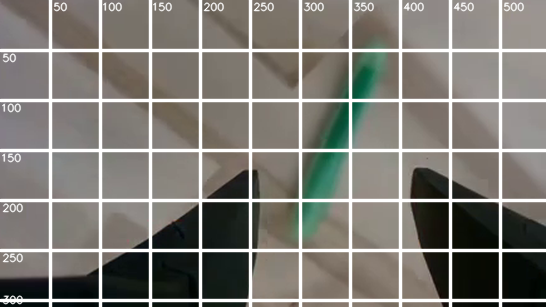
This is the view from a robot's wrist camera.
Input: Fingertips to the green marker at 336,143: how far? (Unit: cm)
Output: Approx. 5.7 cm
